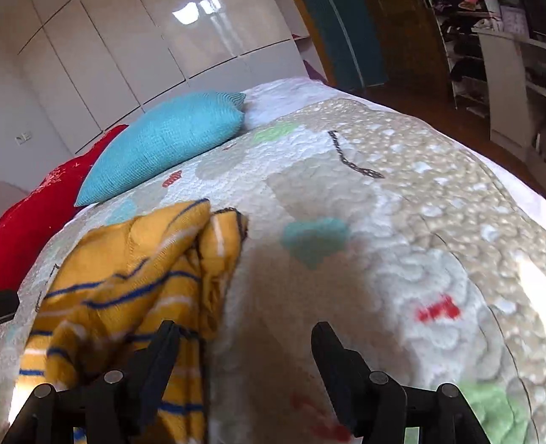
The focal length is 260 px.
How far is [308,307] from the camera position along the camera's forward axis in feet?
0.490

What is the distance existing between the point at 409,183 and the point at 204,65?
6.304 ft

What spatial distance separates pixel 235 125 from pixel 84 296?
37.9 centimetres

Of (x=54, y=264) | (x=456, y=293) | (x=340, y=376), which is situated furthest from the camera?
(x=54, y=264)

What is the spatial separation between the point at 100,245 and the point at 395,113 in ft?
1.249

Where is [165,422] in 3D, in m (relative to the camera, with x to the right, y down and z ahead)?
(-0.047, 0.091, 0.085)

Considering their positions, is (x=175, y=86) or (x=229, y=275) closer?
(x=229, y=275)

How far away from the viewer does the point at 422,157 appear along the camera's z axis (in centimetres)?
21.6

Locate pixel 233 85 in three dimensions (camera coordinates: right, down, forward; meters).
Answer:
(-0.265, -1.035, 1.753)

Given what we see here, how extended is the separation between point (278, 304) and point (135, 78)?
2.128 meters

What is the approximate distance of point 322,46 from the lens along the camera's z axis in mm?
2131

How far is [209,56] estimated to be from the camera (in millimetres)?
1597

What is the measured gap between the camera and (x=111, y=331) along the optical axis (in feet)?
0.377

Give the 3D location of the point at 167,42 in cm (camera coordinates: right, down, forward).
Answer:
(-71.2, -136.9, 147.2)

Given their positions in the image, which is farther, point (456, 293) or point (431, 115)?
point (431, 115)

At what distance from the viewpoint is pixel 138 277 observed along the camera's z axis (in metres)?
0.143

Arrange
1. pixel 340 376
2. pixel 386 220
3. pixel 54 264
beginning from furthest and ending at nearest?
pixel 54 264 → pixel 386 220 → pixel 340 376

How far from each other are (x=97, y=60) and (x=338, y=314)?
2332mm

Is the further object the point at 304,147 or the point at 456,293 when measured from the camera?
the point at 304,147

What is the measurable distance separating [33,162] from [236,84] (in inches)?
67.21

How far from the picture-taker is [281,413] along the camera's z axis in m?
0.103

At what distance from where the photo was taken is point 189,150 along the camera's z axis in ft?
1.545

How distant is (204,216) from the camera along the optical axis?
19.8 cm
